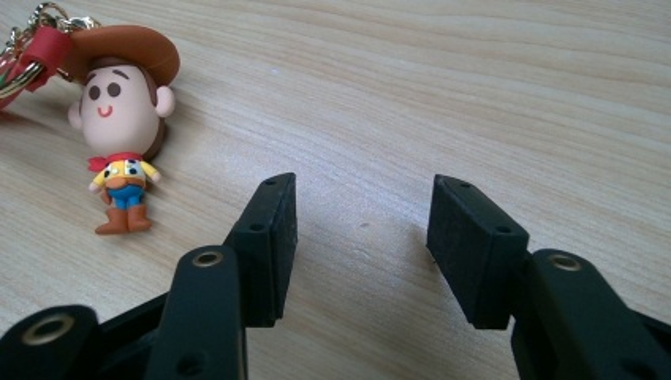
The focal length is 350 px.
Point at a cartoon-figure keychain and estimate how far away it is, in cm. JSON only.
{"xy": [122, 59], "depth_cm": 11.9}
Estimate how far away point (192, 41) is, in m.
0.15
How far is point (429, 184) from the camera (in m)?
0.12
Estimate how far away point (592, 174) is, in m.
0.12
